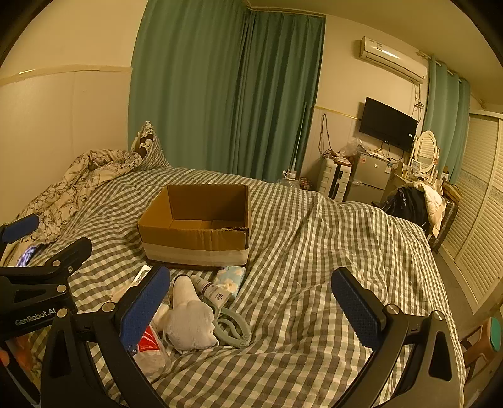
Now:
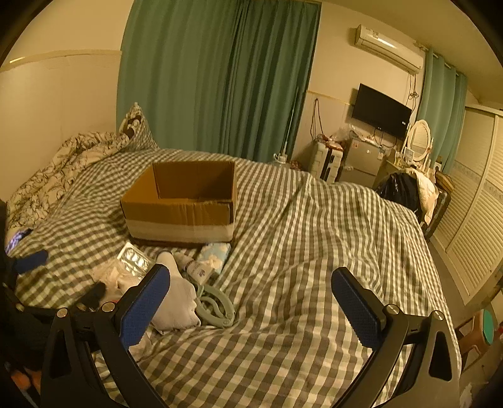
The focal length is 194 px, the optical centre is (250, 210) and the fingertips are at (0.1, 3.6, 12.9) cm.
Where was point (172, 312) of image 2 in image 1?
[190, 333]
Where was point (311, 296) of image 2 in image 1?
[322, 318]
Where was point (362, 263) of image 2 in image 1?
[370, 283]
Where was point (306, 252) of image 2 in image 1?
[317, 274]
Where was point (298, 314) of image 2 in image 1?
[311, 336]
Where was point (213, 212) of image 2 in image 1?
[229, 238]
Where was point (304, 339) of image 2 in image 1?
[316, 358]
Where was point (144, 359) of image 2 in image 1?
[164, 377]
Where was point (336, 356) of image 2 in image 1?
[345, 372]
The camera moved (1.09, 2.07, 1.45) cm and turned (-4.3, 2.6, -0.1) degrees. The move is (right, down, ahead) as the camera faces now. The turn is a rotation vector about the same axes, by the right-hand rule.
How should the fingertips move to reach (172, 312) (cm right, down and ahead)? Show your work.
In image 1: (190, 333)
Lens distortion: too large to triangulate
Depth ≈ 20.4 cm
Right of the camera ≈ -9.8 cm
Down from the camera ≈ 12.8 cm
From the fingertips = (right, down, depth) − fingertips = (-9.8, 12.8, 20.4) − (0.1, 3.6, 12.9) = (-9.9, 9.2, 7.5) cm
Between the fingers? no
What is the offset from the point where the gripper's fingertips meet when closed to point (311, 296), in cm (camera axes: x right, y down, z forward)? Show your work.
In image 1: (322, 318)
Lens distortion: too large to triangulate
Depth ≈ 21.9 cm
Right of the camera ≈ 7.6 cm
Down from the camera ≈ 10.8 cm
From the fingertips = (right, down, depth) − fingertips = (7.6, 10.8, 21.9) − (0.1, 3.6, 12.9) = (7.5, 7.2, 9.0) cm
Between the fingers? no
